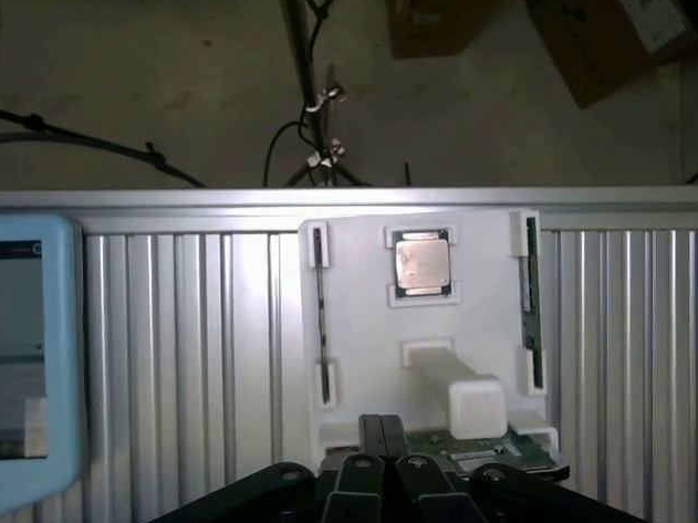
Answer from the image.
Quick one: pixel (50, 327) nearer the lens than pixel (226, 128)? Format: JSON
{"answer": true}

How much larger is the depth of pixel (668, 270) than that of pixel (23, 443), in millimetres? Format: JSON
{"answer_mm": 51}

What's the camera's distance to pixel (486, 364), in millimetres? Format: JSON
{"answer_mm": 359}

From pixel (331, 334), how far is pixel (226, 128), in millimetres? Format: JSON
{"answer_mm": 1012}

